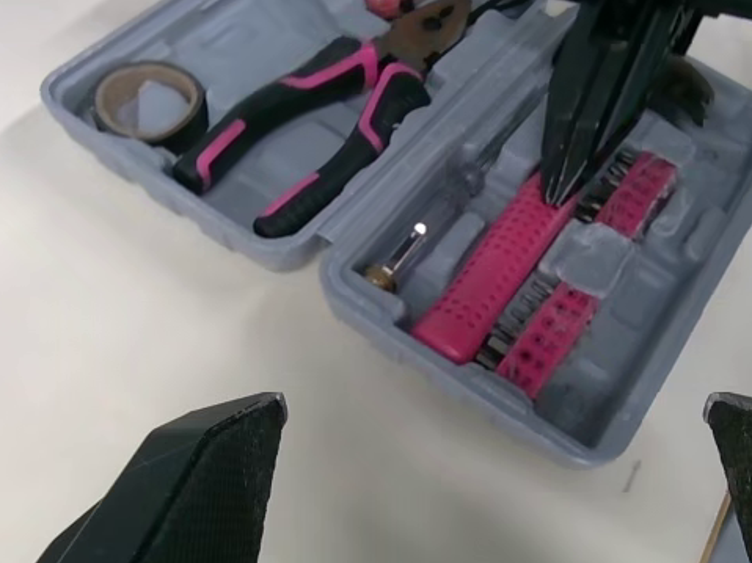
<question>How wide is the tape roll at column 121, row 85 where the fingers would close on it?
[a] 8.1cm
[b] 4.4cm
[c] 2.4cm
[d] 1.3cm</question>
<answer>b</answer>
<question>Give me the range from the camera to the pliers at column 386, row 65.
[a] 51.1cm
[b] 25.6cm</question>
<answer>b</answer>
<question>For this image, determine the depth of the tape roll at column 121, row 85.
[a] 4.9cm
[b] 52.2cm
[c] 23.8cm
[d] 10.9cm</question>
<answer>c</answer>
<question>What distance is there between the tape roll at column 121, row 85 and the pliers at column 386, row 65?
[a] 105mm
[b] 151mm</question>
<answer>a</answer>
